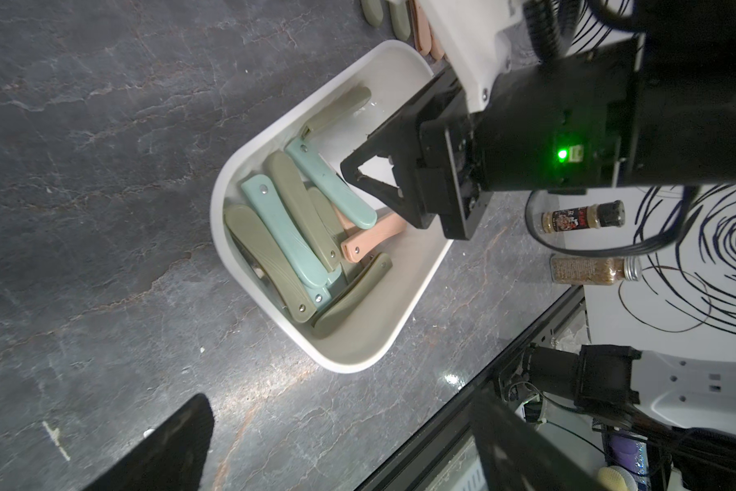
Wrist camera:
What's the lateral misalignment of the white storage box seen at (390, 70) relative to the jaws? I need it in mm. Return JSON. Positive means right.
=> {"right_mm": 48}
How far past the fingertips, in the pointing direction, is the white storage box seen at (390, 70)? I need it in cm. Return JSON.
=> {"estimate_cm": 23.6}
